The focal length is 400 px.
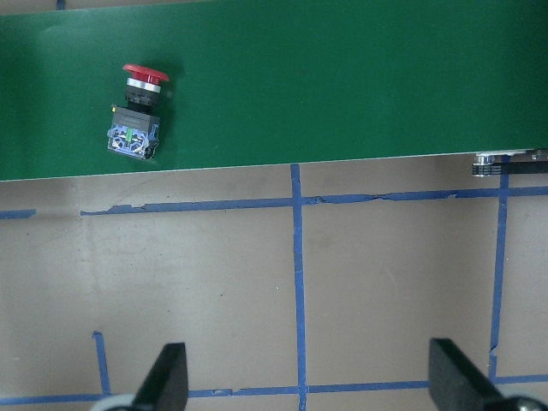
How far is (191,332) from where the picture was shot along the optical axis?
0.48 metres

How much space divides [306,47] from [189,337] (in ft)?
1.16

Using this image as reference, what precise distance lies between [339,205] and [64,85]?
0.997 feet

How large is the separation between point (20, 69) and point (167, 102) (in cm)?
13.8

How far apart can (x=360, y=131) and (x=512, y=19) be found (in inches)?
6.68

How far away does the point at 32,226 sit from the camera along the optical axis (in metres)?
0.46

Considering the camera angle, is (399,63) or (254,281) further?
(254,281)

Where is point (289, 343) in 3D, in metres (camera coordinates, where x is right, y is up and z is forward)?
(0.017, -0.169, 0.486)

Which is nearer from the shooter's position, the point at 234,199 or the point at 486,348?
the point at 234,199

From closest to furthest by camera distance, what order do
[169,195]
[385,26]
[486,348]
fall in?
[385,26]
[169,195]
[486,348]

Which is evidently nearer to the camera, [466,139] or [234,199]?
[466,139]

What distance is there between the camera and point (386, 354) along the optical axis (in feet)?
1.60

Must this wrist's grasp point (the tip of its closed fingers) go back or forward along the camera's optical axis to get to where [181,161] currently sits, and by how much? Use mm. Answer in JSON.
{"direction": "forward", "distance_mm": 215}

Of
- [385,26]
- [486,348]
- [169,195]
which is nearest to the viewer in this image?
[385,26]

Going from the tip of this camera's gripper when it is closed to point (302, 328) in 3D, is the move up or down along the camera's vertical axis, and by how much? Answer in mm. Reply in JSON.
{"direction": "down", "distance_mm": 91}

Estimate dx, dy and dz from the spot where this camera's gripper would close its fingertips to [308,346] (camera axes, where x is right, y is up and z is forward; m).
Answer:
(0.028, -0.114, 0.326)

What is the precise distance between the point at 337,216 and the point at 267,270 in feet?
0.34

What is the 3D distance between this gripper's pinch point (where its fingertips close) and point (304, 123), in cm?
25.0

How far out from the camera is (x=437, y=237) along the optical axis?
18.25 inches

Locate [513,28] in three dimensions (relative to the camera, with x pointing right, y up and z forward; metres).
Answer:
(0.217, 0.161, 0.361)

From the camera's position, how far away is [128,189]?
0.45 m

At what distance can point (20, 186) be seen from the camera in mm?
451

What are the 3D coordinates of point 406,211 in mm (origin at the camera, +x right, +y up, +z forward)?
(150, -6, 458)

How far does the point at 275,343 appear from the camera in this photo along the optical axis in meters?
0.49

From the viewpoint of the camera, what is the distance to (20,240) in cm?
46.2

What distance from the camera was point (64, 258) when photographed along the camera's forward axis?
1.530 ft

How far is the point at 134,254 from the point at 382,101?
1.053 ft
